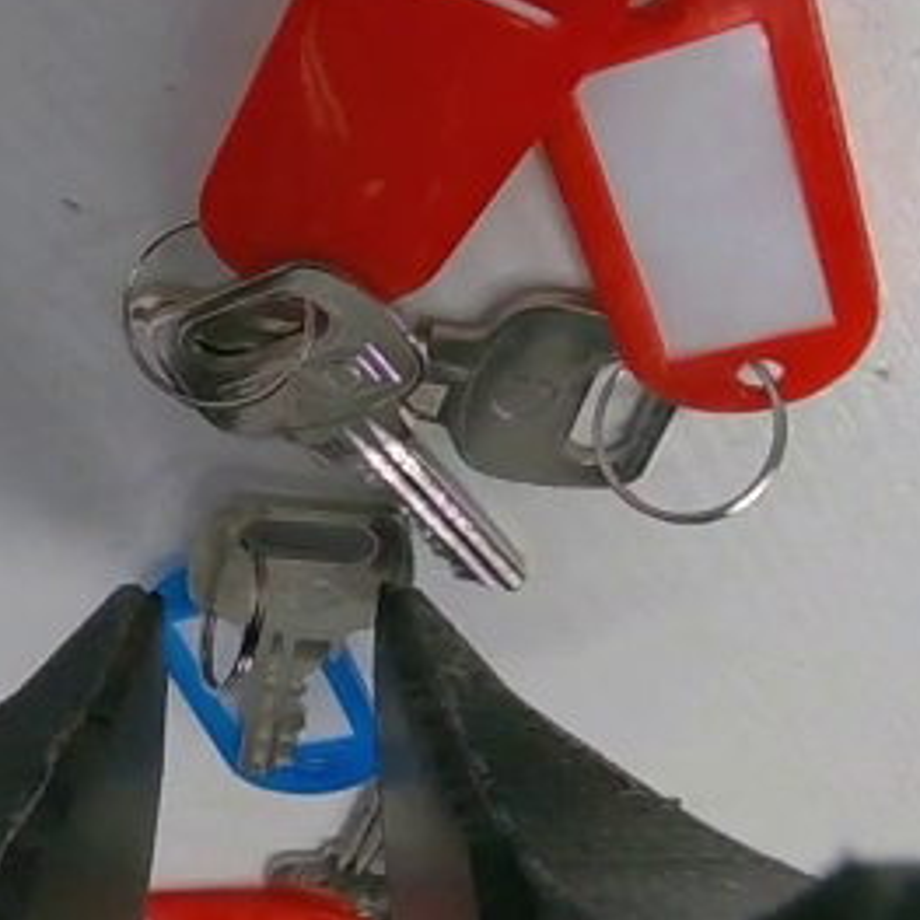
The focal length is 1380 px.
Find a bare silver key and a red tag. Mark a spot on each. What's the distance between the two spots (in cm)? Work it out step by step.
Bare silver key: at (519, 376), depth ~ 13.1 cm
Red tag: at (432, 43), depth ~ 10.2 cm
Gap across the image ~ 2.6 cm
Depth gap = 13.1 - 10.2 = 2.9 cm
Total distance = sqrt(gap across the image**2 + depth gap**2) = sqrt(2.6**2 + 2.9**2) = 3.9 cm
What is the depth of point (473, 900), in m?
0.069
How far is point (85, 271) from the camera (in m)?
0.130
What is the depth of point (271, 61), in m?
0.105
